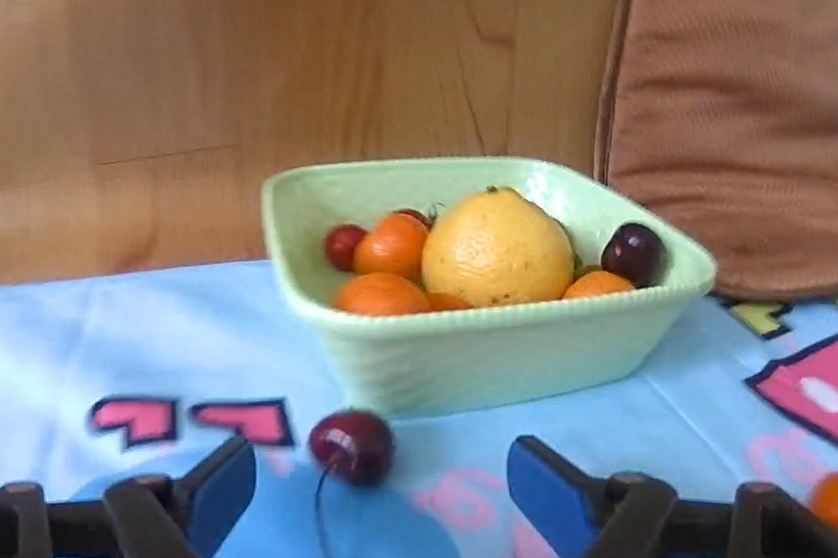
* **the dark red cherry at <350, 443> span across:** 0.026 m
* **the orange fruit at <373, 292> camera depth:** 0.204 m
